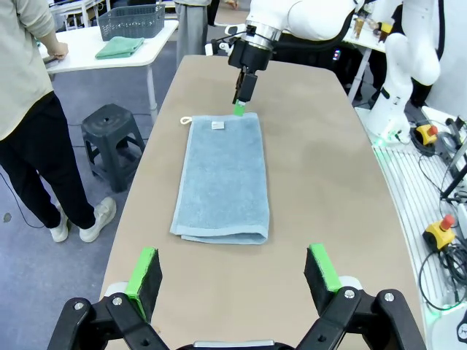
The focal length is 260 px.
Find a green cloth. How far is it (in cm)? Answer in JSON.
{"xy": [120, 47], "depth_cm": 94.1}
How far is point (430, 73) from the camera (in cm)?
59.8
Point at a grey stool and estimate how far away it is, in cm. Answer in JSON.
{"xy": [106, 129], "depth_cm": 129.6}
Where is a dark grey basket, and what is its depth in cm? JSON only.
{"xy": [141, 21], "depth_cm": 102.6}
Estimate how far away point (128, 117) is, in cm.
136.4
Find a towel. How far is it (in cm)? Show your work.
Position in the image: (222, 208)
Endpoints: (182, 178), (265, 178)
Size in the image = 265 - 182 = 83 px
True size ≈ 17.7 cm
Depth = focal length · true size / size in the image = 260 · 17.7 / 83 = 55.4 cm
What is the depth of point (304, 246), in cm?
46.8
